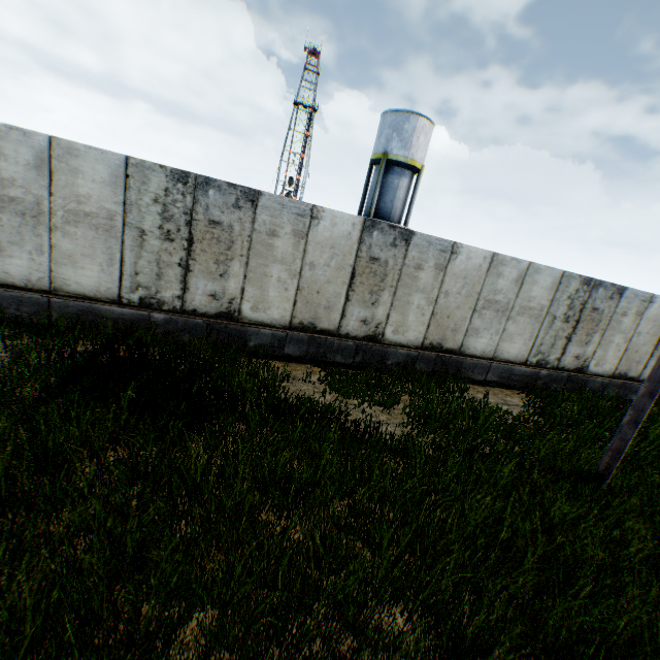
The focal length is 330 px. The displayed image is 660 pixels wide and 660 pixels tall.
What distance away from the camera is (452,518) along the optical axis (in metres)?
4.14

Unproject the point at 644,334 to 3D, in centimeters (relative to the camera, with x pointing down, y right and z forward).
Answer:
(15, 1030, 1083)

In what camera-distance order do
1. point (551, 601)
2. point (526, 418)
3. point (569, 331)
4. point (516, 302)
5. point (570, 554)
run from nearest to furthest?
point (551, 601)
point (570, 554)
point (526, 418)
point (516, 302)
point (569, 331)

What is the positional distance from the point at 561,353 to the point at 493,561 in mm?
8656

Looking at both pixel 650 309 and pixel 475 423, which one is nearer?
pixel 475 423

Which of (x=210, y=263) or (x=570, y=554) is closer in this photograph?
(x=570, y=554)

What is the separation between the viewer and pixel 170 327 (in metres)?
7.41

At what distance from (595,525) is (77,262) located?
9824 millimetres

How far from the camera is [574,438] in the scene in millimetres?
7277

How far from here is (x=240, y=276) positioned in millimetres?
7430

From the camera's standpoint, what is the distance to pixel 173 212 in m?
6.74

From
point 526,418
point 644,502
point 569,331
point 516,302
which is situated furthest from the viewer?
point 569,331

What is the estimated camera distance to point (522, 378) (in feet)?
33.6

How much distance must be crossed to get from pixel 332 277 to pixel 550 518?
19.3ft

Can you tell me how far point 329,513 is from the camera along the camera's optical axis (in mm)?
3859

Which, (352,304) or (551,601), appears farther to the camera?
(352,304)

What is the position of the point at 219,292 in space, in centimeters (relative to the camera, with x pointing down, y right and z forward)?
(-85, -250, 743)

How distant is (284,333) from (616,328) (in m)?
10.5

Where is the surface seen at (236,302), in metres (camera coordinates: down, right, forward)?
(-0.63, -2.15, 7.59)

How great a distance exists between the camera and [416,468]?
197 inches

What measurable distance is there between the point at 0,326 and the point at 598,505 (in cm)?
1056

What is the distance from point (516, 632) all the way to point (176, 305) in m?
7.42

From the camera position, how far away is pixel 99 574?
2.67 meters
